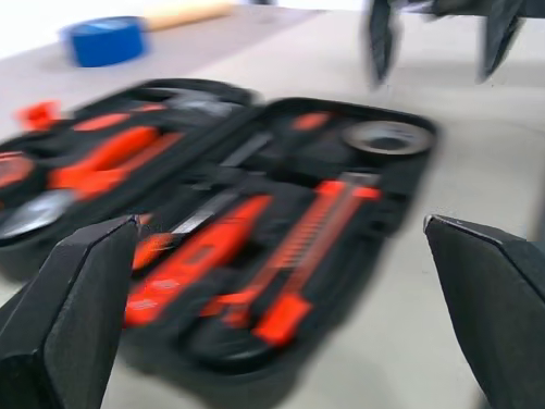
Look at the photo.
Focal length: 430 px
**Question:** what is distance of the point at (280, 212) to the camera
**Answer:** 240 millimetres

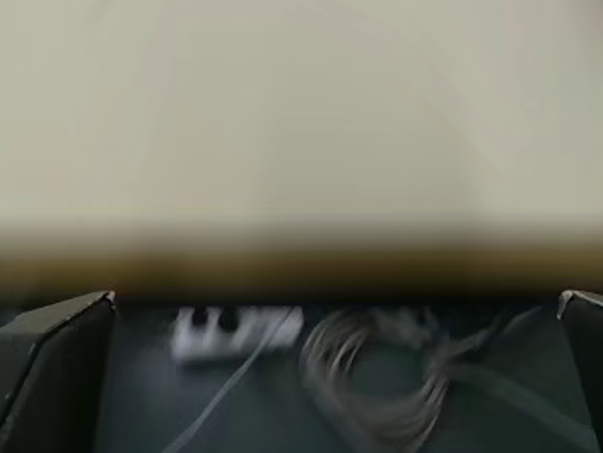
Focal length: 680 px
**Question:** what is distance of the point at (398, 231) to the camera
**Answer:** 160 millimetres

